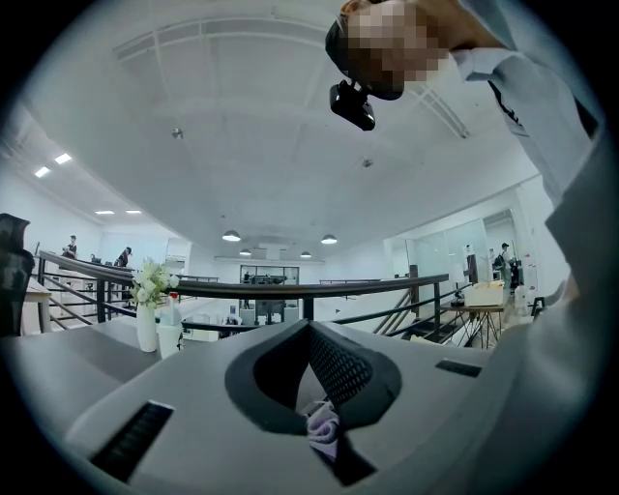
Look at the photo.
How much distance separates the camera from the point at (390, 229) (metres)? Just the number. 3.595
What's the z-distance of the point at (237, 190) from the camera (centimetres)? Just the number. 370.4
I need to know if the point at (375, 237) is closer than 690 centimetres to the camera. Yep.
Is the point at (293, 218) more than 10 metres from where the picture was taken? Nope.
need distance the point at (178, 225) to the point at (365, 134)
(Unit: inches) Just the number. 197.4
